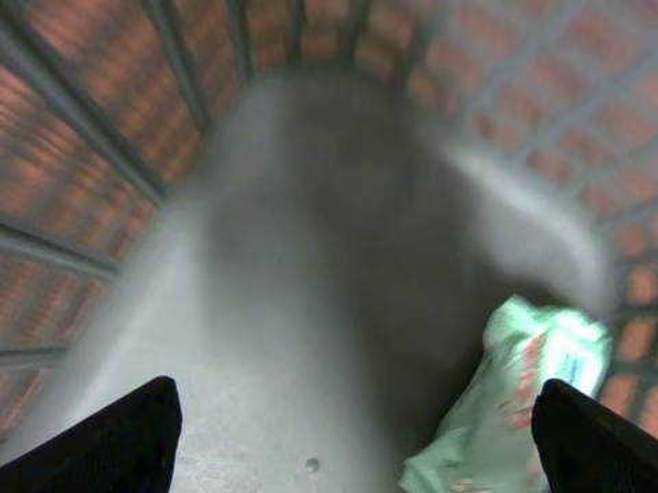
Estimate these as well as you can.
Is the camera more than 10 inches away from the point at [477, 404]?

No.

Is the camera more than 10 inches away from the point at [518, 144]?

No.

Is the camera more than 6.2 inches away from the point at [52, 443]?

No.

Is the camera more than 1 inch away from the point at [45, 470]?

Yes.

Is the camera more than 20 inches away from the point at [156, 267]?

No.

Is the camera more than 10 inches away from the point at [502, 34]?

No.

